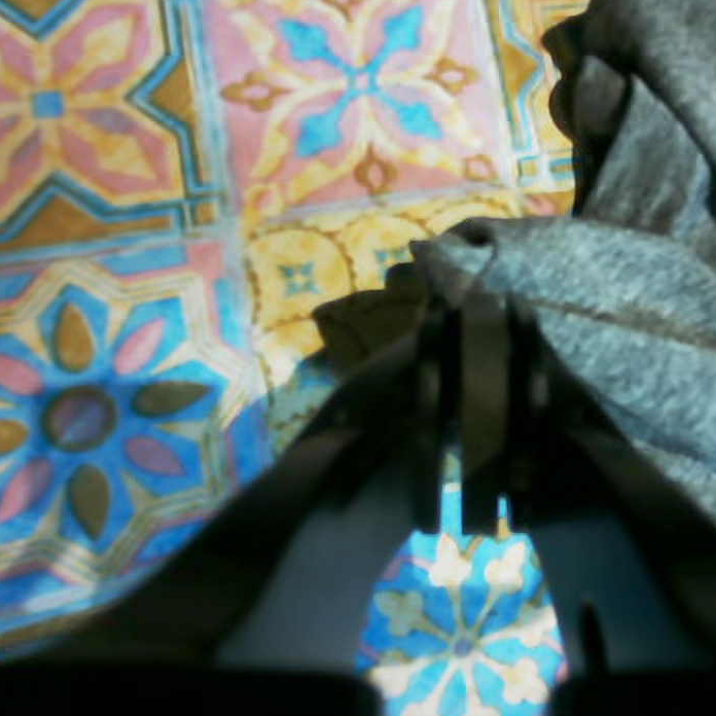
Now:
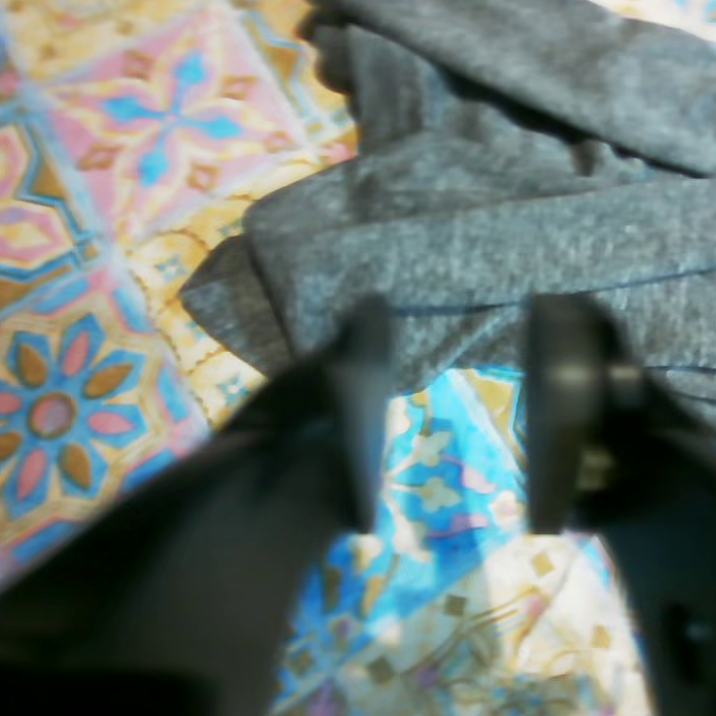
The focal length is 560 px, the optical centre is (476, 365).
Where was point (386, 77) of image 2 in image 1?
[653, 161]
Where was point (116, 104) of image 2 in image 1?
[300, 31]
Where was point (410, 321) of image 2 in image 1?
hidden
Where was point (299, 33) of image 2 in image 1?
[545, 42]
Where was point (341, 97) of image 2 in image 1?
[570, 145]
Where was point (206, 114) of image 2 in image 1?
[405, 95]
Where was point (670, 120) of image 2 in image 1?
out of view
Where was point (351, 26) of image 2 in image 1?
[637, 80]
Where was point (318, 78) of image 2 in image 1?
[550, 110]
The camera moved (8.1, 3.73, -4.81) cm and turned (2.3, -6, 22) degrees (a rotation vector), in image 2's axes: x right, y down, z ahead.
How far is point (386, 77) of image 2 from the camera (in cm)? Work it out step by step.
In image 1: (653, 161)
Lens distortion: small
Corrected for the turn = (653, 161) rotated by (-2.3, 6, -22) degrees = (627, 117)
Disparity in x = 627 - 386 = 241 px
Pixels from centre = 627 - 476 = 151 px
Depth = (focal length * move right - pixels from centre * move ahead) / disparity = (560 * 8.1 - 151 * (-4.81)) / 241 = (4536 - (-726.31)) / 241 = 5262.31 / 241 = 21.8 cm
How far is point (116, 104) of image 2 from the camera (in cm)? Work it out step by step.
In image 1: (300, 31)
Lens distortion: small
Corrected for the turn = (300, 31) rotated by (-2.3, 6, -22) degrees = (263, 145)
Disparity in x = 263 - 116 = 147 px
Pixels from centre = 263 - 476 = -213 px
Depth = (focal length * move right - pixels from centre * move ahead) / disparity = (560 * 8.1 - (-213) * (-4.81)) / 147 = (4536 - 1024.53) / 147 = 3511.47 / 147 = 23.9 cm
